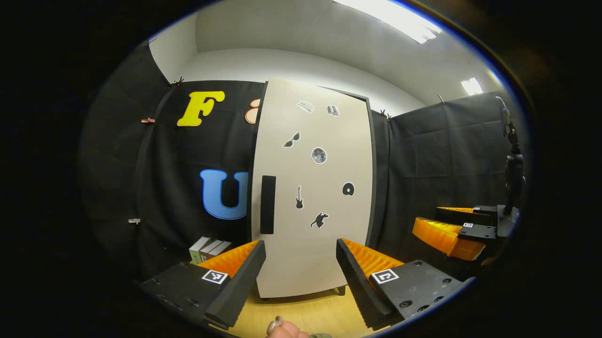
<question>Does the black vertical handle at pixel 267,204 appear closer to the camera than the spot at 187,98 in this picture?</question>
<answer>Yes</answer>
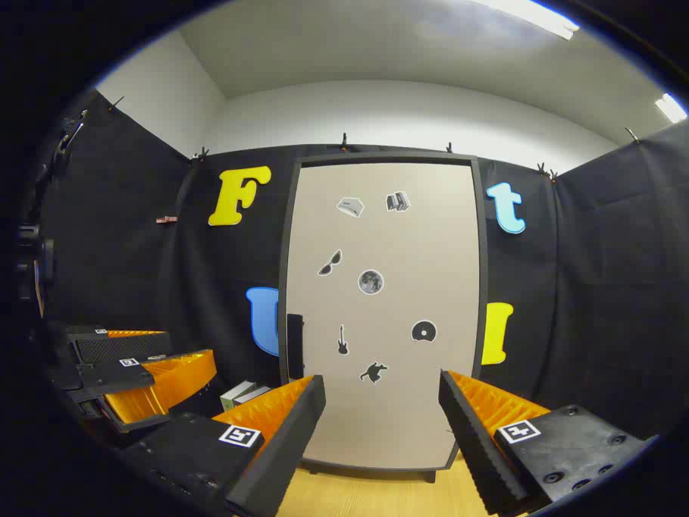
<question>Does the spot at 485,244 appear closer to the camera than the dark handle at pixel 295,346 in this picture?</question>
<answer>Yes</answer>
